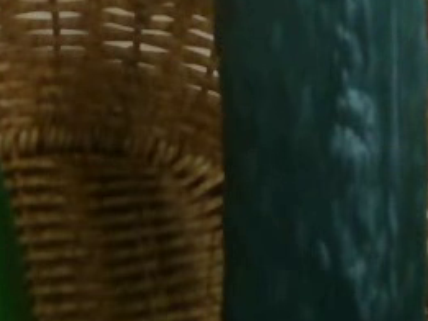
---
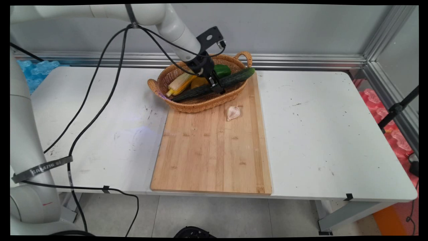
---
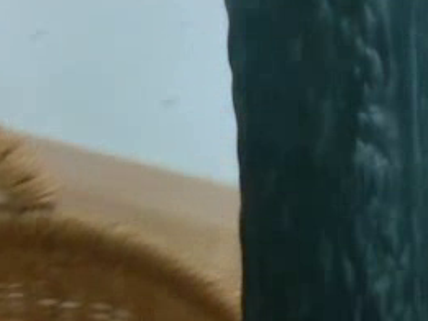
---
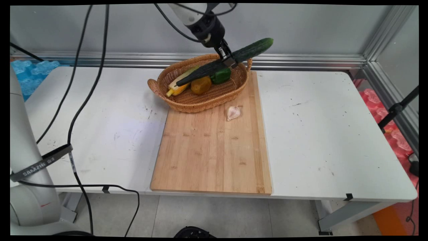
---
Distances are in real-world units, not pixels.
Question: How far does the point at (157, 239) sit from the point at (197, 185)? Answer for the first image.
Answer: approx. 1.8 centimetres

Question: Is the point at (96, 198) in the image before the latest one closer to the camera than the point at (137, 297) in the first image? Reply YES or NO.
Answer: NO

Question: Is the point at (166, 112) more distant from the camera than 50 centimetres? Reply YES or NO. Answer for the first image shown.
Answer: NO

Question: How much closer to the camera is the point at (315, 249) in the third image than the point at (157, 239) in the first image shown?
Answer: 12.7 centimetres

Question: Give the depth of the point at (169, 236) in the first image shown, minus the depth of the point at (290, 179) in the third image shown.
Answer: 12.7 centimetres

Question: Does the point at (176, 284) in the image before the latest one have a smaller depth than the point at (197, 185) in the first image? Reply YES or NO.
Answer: NO

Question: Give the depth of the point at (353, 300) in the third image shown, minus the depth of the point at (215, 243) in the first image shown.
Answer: -12.8 centimetres

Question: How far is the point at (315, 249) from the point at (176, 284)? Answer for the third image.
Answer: approx. 22.8 centimetres

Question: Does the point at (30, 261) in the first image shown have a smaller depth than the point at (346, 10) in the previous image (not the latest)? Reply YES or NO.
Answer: NO

